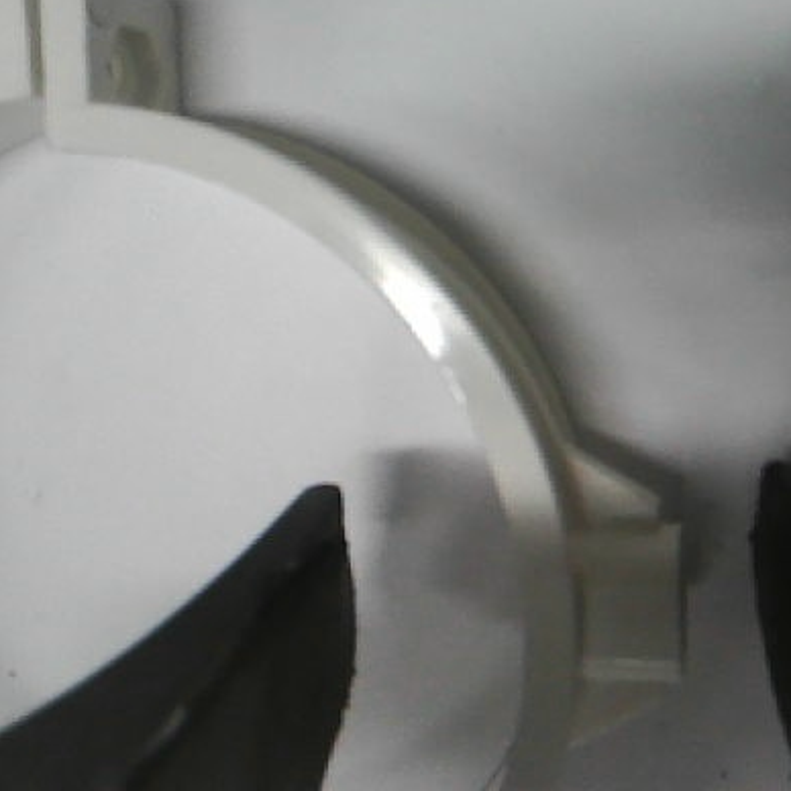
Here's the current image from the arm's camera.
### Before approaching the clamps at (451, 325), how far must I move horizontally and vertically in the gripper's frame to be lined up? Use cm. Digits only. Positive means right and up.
[-1.4, 2.5]

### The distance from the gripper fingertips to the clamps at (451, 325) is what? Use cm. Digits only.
3.0

